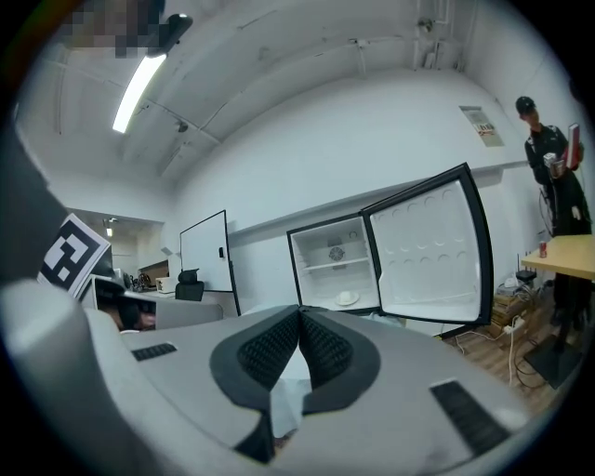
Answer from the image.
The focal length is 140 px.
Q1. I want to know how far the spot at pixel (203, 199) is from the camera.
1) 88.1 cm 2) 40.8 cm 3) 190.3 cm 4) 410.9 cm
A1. 3

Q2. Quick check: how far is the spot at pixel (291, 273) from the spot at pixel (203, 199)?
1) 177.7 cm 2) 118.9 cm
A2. 1

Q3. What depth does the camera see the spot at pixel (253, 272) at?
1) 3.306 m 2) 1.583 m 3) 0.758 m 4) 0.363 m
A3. 2

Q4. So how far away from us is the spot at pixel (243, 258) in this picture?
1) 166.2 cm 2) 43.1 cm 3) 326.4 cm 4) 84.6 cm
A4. 1

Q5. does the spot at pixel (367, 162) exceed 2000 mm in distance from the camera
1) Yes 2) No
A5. 2

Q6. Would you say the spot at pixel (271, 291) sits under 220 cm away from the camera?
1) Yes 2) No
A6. 1

